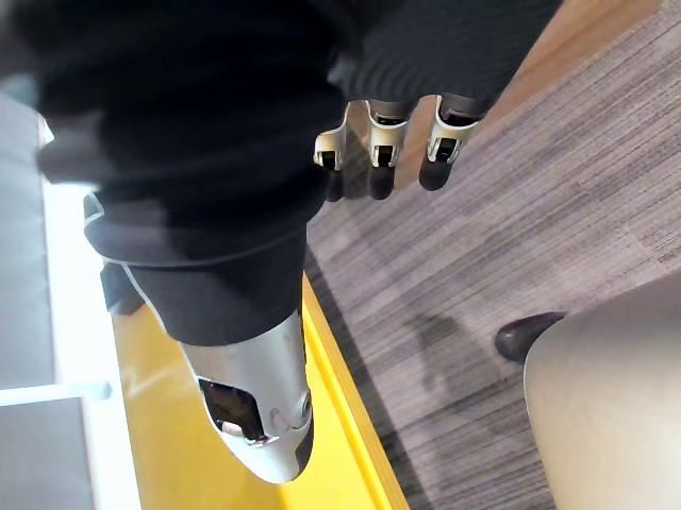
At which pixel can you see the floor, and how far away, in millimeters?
[511,213], 583 millimeters

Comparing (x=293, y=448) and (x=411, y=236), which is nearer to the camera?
(x=293, y=448)

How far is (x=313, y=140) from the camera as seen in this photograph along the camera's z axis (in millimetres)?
61

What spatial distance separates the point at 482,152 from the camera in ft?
2.059

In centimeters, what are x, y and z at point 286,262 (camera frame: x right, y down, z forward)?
(-0.9, -0.1, 6.7)

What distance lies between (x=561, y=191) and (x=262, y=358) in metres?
0.646

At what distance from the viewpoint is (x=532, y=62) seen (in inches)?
21.06

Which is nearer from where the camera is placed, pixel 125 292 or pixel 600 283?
pixel 600 283

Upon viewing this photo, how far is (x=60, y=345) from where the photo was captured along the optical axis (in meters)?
0.923

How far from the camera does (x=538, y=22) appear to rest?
66mm

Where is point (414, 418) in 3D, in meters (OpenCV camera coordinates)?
(0.153, 0.277, 0.596)

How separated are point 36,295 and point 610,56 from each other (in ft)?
4.822

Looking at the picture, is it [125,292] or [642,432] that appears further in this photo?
[125,292]

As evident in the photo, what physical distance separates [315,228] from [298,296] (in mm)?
713

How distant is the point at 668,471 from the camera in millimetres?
101

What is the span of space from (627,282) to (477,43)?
0.599 meters

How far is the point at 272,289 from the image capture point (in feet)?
0.218

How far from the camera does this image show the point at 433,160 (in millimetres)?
163
